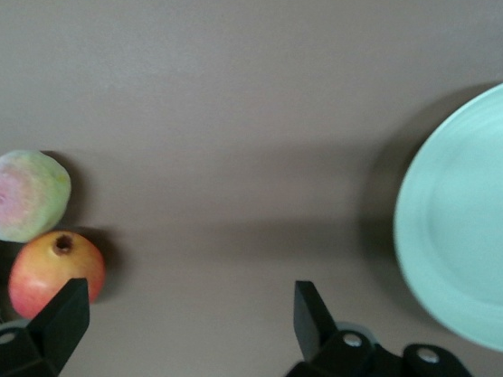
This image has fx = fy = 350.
forward distance from the gripper tips along the tool axis to the peach located at [19, 195]	119 millimetres.
sideways offset of the apple located at [52, 273] from fingertips	Left: 120 millimetres.
the peach located at [19, 195] L/R of the jaws	Left.
